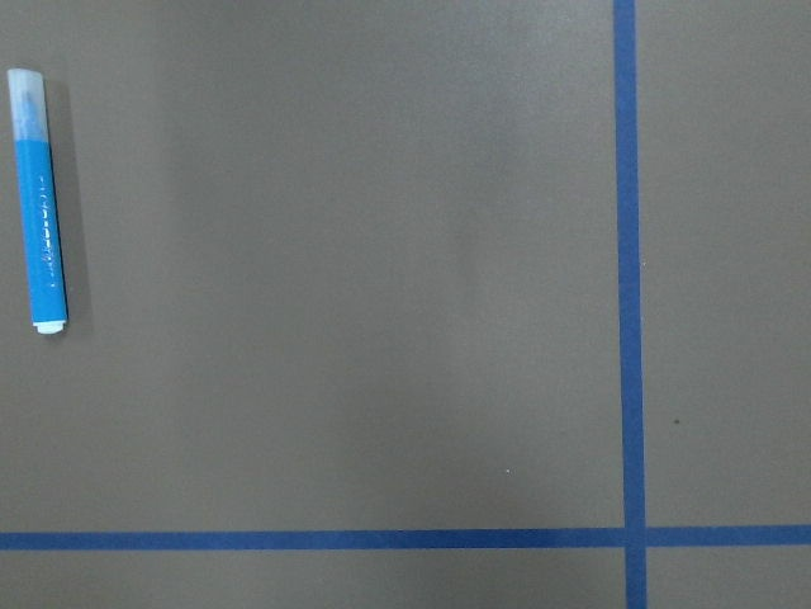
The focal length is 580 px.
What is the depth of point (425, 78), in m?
0.288
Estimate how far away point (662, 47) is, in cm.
27.7
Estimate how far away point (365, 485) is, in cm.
30.1
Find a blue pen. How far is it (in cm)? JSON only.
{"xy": [38, 204], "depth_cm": 29.9}
